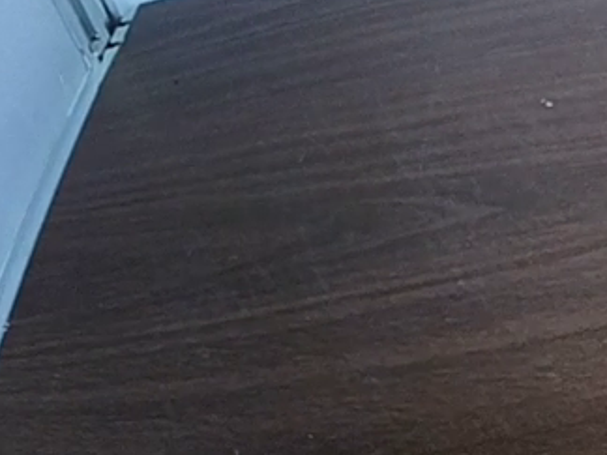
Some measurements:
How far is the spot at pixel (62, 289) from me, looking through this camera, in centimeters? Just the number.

24.9

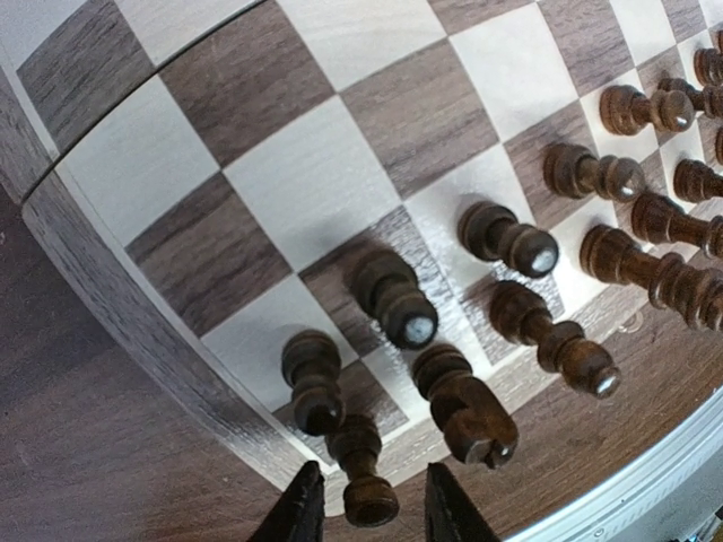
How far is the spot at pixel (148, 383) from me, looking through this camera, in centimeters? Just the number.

11.7

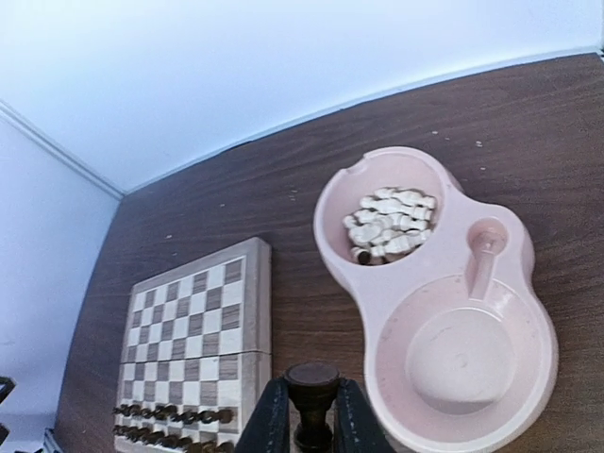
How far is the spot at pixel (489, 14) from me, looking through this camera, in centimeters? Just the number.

31.2

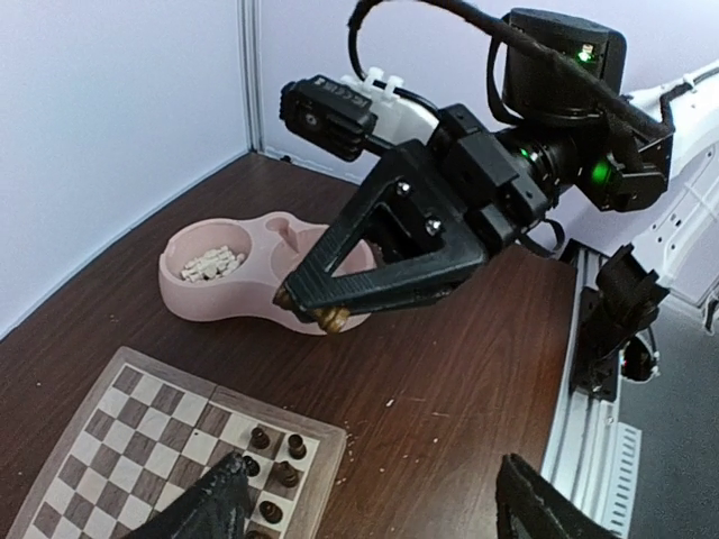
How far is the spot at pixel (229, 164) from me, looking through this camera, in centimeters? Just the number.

73.2

